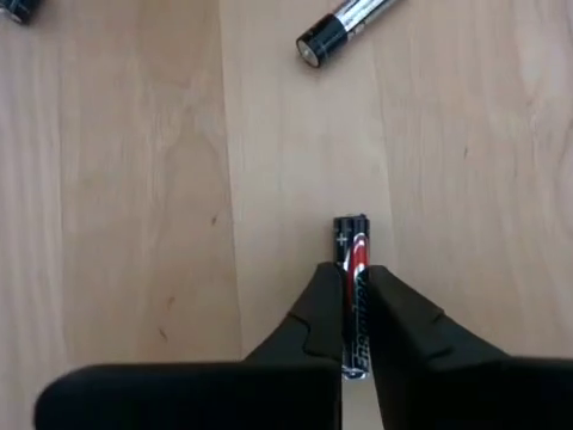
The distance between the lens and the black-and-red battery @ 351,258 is 3.7 inches.
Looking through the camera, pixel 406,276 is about 3.9 inches away.
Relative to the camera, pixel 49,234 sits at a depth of 3.9 inches.
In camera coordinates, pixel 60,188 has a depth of 4.0 inches.
